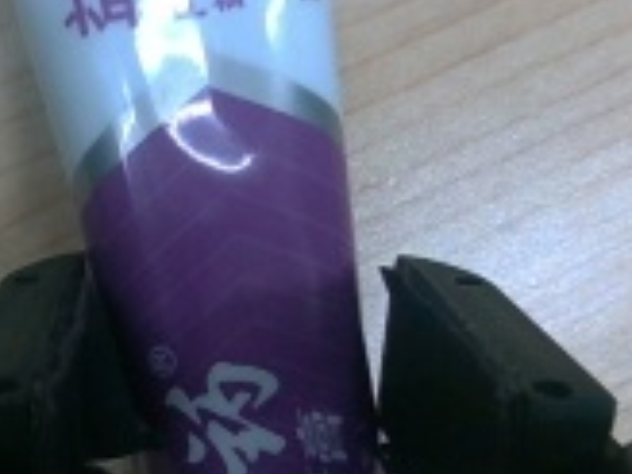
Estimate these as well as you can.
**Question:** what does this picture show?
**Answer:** it's a close-up of a glossy purple and white tube between a gripper's dark fingers, over a light wood-look surface.

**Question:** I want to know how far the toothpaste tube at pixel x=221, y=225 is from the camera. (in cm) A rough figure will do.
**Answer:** 9 cm

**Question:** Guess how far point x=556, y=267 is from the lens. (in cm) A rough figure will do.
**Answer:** 13 cm

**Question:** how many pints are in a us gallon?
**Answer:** there are 8 pints in a us gallon.

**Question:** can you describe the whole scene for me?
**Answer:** a shiny purple and white tube with chinese-style characters on it sits between two black gripper fingers. there's a silvery band where the white part meets the purple. behind it is a pale wood-grain surface with some light glaring off it.

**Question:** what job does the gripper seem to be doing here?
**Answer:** it looks like it's picking up or holding a tube.

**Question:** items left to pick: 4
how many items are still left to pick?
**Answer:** 4 items

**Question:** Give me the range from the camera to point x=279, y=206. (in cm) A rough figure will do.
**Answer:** 9 cm

